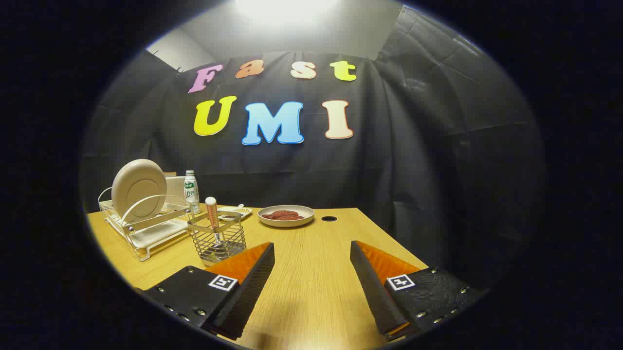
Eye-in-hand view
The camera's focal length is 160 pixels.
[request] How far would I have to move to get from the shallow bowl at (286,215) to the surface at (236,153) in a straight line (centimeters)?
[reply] Somewhere around 54.3 cm.
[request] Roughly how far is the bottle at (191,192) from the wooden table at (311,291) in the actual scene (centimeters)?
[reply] 60.4 cm
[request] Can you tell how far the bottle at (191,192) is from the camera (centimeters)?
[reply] Close to 49.5 cm.
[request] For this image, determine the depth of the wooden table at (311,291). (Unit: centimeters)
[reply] Somewhere near 16.4 cm.
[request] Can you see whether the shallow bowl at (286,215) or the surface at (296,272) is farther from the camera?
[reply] Looks like the shallow bowl at (286,215).
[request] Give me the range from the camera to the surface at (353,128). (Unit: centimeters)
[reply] About 88.8 cm.
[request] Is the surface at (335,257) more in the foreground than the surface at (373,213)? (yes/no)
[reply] Yes
